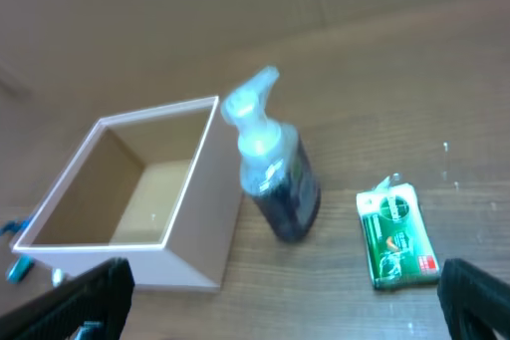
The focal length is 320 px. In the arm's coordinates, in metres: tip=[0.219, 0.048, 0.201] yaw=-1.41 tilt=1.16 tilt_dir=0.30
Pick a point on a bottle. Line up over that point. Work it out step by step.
Bottle: pixel (276, 184)
Spot straight below the gripper: below the image
Offset right in the image ≈ -0.044 m
Offset up in the image ≈ 0.130 m
Image right, in the arm's axes = (cos(yaw), sin(yaw)) = (cos(-1.41), sin(-1.41)) = (0.160, -0.987)
Image up, in the arm's axes = (-sin(yaw), cos(yaw)) = (0.987, 0.160)
Move = offset right × image right + offset up × image up = -0.044 × (0.160, -0.987) + 0.130 × (0.987, 0.160) = (0.121, 0.064) m
Goal = tip + move = (0.219, 0.048) + (0.121, 0.064) = (0.340, 0.112) m
Length of the move = √(0.121² + 0.064²) = 0.137 m
Lined up to begin with (within 0.02 m)? 0.137 ≥ 0.02, so no
